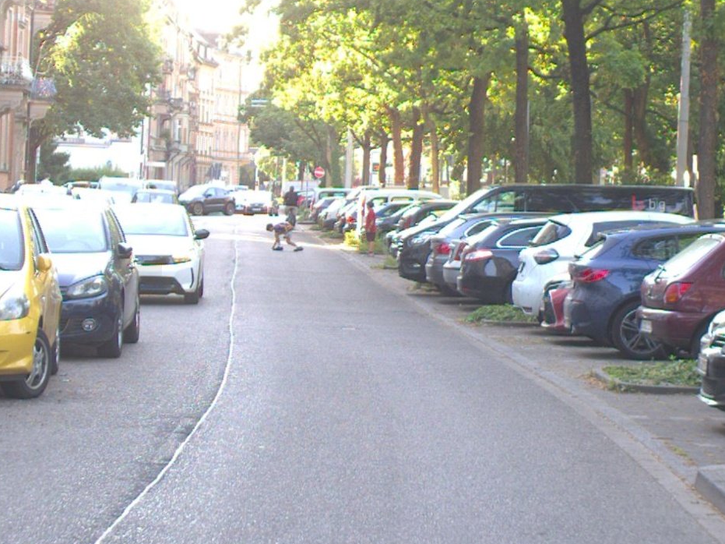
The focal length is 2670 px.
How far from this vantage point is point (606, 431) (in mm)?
19204

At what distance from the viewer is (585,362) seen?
91.7ft

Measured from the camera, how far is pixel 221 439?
1743cm

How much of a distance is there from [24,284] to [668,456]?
17.8 ft

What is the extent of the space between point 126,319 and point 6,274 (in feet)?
14.7

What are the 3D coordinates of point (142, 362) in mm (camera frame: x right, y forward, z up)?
(-2035, 24693, -834)

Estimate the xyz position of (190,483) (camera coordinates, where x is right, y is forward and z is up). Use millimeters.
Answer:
(-952, 14757, -1162)

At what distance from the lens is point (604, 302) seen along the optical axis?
28498mm

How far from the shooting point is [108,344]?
80.7 ft

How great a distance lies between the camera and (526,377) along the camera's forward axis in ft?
83.2

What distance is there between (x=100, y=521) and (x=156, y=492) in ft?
4.37

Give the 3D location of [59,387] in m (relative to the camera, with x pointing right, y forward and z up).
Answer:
(-2.28, 20.04, -0.87)

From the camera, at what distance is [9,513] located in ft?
43.6

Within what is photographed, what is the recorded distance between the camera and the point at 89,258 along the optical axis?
25131mm

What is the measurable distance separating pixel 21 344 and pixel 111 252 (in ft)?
16.6

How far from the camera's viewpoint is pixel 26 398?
66.7 ft
